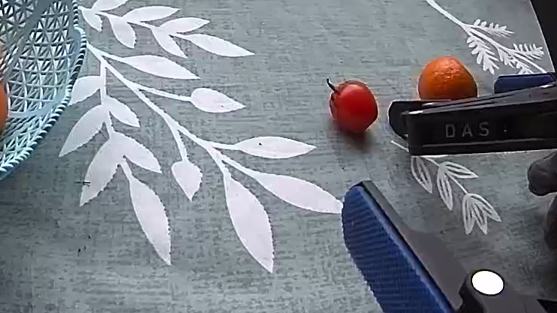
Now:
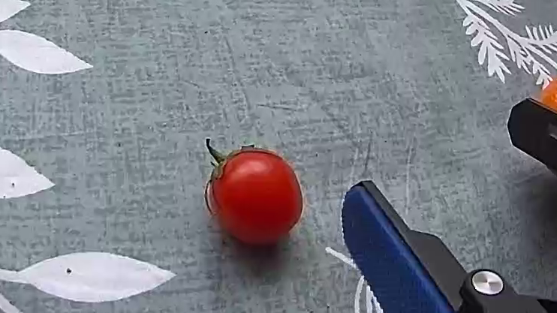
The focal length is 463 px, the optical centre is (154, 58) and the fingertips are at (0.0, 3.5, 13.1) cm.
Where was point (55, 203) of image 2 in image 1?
[248, 114]
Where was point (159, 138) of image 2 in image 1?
[298, 87]
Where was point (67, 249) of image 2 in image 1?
[258, 134]
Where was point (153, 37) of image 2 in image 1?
[286, 41]
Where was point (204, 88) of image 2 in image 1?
[317, 66]
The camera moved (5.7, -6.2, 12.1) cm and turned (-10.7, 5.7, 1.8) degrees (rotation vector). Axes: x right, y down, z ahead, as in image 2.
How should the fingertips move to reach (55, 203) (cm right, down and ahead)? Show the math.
Match in image 1: (248, 114)
Lens distortion: small
Without the rotation = (248, 114) rotated by (10.7, -5.7, -1.8) degrees = (201, 25)
Parallax in y = 25 - 203 = -178 px
Pixels from centre = 25 - 58 = -33 px
Depth = (focal length * move down - pixels from centre * move ahead) / parallax = (463 * (-6.2) - (-33) * 12.1) / (-178) = (-2870.6 - (-399.3)) / (-178) = -2471.3 / (-178) = 13.9 cm
Right of the camera ≈ -3.1 cm
Down from the camera ≈ 4.6 cm
From the fingertips = (right, down, depth) - fingertips = (-3.1, 4.6, 13.9) - (0.0, 3.5, 13.1) = (-3.1, 1.1, 0.8) cm
Would the fingertips close on that exact spot? maybe
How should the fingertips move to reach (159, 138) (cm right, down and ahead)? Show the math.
Match in image 1: (298, 87)
Lens distortion: small
Without the rotation = (298, 87) rotated by (10.7, -5.7, -1.8) degrees = (249, -3)
Parallax in y = -3 - 138 = -141 px
Pixels from centre = -3 - 58 = -61 px
Depth = (focal length * move down - pixels from centre * move ahead) / parallax = (463 * (-6.2) - (-61) * 12.1) / (-141) = (-2870.6 - (-738.1)) / (-141) = -2132.5 / (-141) = 15.1 cm
Right of the camera = (x - centre x) * depth / focal length = (159 - 154) * 15.1 / 463 = 0.2 cm
Down from the camera = (y - centre y) * depth / focal length = (138 - 58) * 15.1 / 463 = 2.6 cm
From the fingertips = (right, down, depth) - fingertips = (0.2, 2.6, 15.1) - (0.0, 3.5, 13.1) = (0.2, -0.9, 2.0) cm
Would the fingertips close on that exact spot? no
